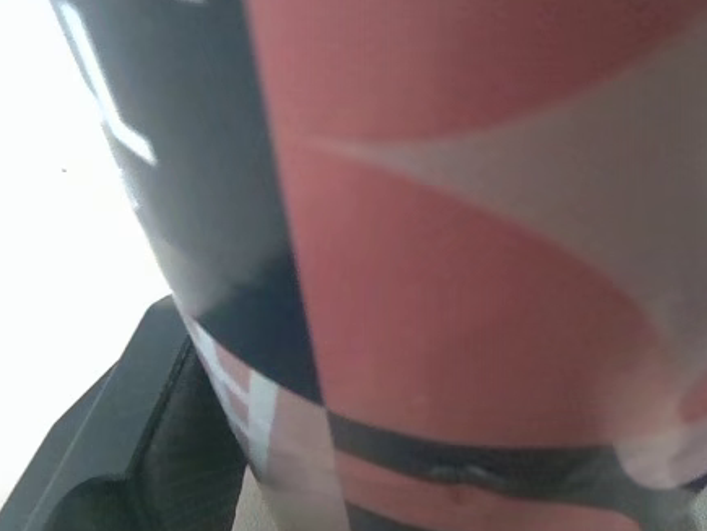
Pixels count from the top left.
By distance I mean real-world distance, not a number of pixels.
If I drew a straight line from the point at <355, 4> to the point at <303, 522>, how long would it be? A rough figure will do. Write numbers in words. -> Five centimetres
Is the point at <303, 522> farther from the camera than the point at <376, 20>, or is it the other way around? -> The point at <303, 522>
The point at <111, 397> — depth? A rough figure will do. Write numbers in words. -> Six centimetres
